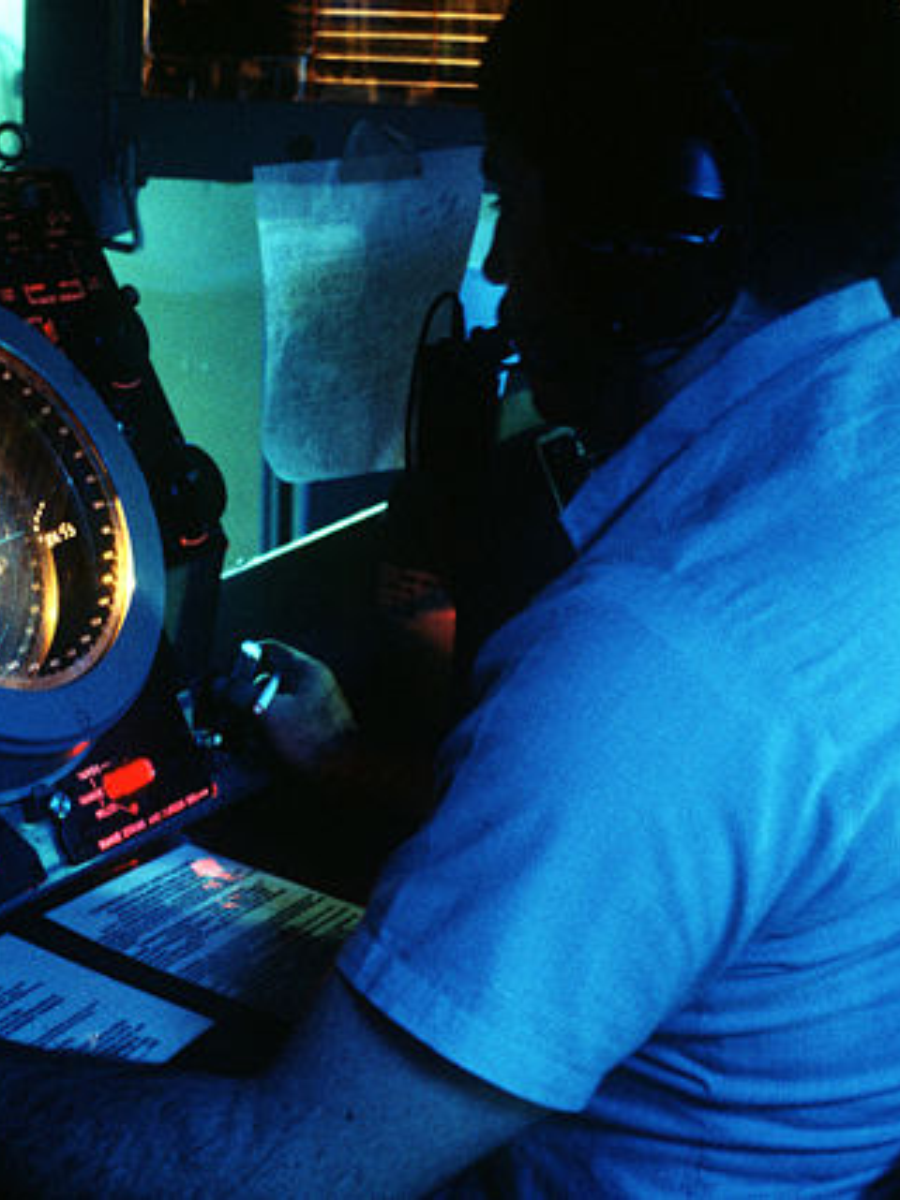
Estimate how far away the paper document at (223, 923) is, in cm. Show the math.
Edges: (59, 905), (307, 1006)
Real span ≈ 20.6 cm
Span in pixels = √((307 − 59)² + (1006 − 905)²) = 268 px
Focal length ≈ 1450 px
Distance = focal length × real span / span in pixels = 1450 × 20.6 / 268 = 111.5 cm
